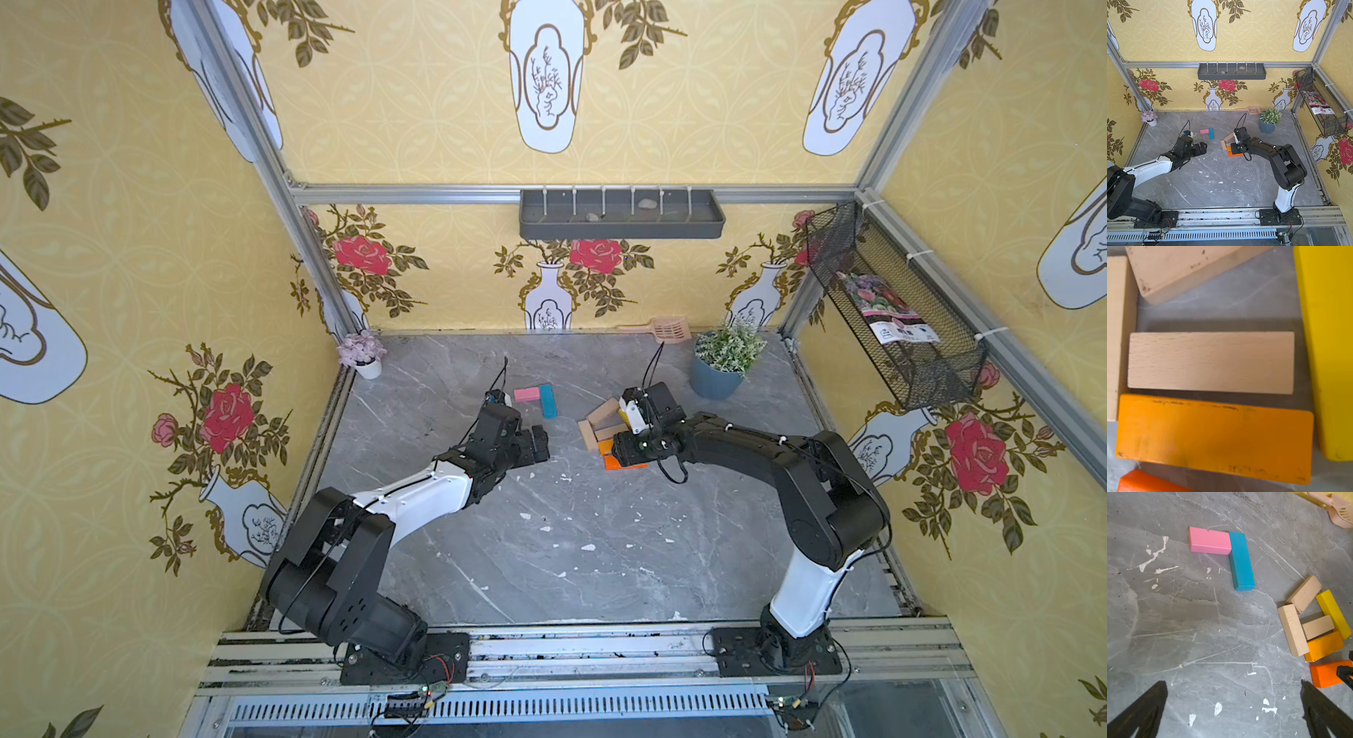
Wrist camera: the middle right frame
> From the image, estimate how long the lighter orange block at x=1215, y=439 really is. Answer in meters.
Roughly 0.088 m.
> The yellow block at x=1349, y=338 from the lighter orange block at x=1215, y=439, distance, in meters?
Around 0.069 m, point to point.
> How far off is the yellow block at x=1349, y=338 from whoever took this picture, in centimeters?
10.3 cm, roughly.
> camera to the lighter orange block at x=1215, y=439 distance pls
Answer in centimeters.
About 11.4 cm.
